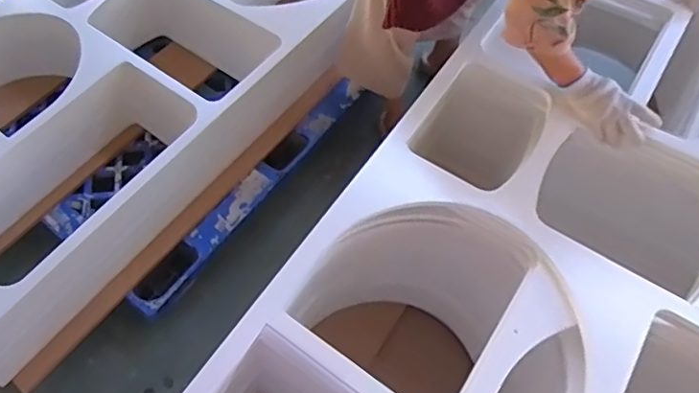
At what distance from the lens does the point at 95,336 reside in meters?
1.302

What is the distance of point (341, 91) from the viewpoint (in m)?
1.640

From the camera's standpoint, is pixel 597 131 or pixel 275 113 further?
pixel 275 113

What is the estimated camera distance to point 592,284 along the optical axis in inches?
38.61

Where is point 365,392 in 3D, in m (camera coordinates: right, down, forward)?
(0.015, 0.313, 0.953)

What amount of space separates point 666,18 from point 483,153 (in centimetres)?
48.2

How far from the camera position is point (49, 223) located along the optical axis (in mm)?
1344

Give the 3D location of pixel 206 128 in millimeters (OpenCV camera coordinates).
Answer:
(-343, -161, 1282)

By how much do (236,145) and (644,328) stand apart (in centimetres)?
94.6

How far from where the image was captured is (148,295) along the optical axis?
1.381 metres

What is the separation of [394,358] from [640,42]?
918 mm

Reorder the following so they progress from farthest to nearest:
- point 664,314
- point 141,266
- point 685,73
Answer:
point 685,73 → point 141,266 → point 664,314

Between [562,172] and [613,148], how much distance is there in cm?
9.5

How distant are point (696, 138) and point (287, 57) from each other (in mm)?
860

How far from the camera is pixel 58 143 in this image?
1268 millimetres

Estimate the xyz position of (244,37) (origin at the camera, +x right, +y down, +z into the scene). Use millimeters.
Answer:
(-355, -527, 1796)

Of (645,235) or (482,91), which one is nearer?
(645,235)

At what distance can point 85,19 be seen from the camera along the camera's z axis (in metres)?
1.380

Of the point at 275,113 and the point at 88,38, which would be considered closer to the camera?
the point at 88,38

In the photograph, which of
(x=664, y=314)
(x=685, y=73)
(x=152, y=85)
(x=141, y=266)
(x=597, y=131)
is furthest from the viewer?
(x=685, y=73)

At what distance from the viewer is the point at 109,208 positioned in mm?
1112

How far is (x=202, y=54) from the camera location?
1.749 m

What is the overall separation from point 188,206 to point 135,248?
6.96 inches
